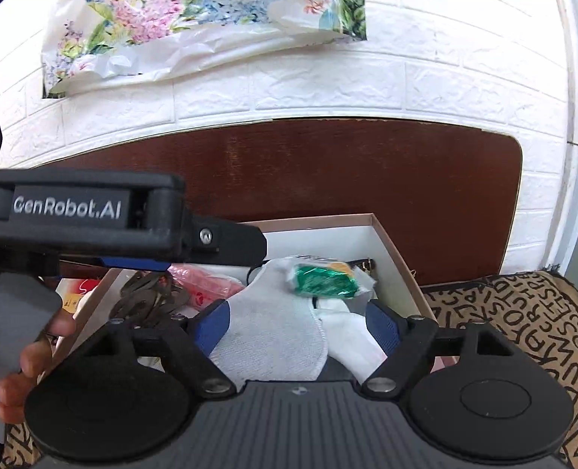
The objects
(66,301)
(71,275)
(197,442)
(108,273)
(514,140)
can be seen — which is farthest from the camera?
(71,275)

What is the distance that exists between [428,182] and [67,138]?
51.5cm

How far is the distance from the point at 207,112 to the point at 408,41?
27.4 centimetres

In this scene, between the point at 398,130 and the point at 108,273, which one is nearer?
the point at 108,273

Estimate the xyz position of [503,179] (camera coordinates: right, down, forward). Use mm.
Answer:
(302, -79, 306)

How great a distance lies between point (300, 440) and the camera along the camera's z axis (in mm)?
41

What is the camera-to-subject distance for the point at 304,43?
0.866 ft

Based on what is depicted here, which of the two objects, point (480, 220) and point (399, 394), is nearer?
point (399, 394)

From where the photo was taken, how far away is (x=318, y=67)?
0.293 m

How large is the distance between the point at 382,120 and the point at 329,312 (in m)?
0.221

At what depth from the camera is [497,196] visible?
0.316 meters

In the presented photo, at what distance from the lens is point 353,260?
13.18 inches

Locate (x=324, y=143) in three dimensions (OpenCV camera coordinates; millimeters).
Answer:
(39, -102, 300)

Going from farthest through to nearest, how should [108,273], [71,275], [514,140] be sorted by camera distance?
[71,275], [514,140], [108,273]

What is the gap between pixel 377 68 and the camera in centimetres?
29.3

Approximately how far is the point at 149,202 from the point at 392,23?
1.219ft

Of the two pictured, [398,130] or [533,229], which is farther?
[533,229]

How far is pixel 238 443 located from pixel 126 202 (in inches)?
2.12

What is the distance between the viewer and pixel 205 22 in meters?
0.236

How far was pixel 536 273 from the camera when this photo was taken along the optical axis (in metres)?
0.342

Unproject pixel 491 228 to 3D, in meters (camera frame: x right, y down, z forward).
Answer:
(0.298, -0.010, 0.336)

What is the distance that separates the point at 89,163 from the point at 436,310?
507mm

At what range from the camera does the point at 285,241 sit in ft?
1.087
